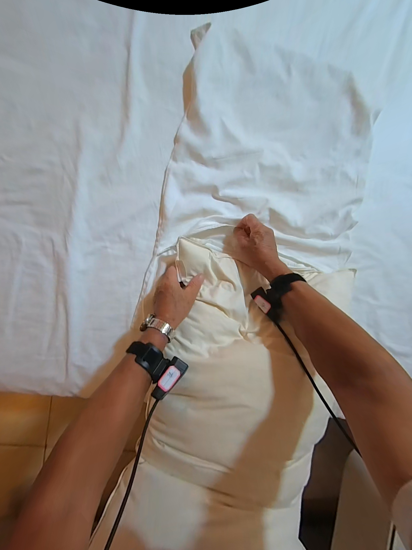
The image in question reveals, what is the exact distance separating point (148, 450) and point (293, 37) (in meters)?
1.00

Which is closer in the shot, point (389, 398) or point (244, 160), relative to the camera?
point (389, 398)

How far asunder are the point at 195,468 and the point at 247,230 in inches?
18.72

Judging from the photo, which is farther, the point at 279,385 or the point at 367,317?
the point at 367,317

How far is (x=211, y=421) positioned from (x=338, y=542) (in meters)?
1.01

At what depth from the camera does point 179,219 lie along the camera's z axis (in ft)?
1.65

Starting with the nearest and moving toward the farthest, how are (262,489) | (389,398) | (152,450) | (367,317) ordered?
(389,398), (262,489), (152,450), (367,317)

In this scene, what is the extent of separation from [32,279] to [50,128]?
35.0 cm

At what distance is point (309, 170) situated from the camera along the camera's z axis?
1.761 feet

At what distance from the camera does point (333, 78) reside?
0.52 m

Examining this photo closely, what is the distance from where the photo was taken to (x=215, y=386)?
0.36 meters

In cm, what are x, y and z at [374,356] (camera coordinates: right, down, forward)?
(20.6, 10.0, 25.3)

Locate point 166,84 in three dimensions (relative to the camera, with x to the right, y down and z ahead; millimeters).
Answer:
(-95, -456, 493)

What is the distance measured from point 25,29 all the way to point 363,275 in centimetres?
100.7

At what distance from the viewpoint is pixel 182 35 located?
48.7 cm

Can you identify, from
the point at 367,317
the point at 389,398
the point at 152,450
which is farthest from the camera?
the point at 367,317

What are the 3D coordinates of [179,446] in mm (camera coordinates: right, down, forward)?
(-49, 311, 374)

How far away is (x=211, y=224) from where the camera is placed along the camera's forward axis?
49.0 cm

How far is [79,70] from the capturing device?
1.575 ft

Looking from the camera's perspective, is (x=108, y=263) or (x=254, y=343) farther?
(x=108, y=263)

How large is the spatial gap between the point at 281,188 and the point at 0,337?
77.5cm

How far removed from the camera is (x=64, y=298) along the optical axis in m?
0.48

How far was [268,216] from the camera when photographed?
51.5cm
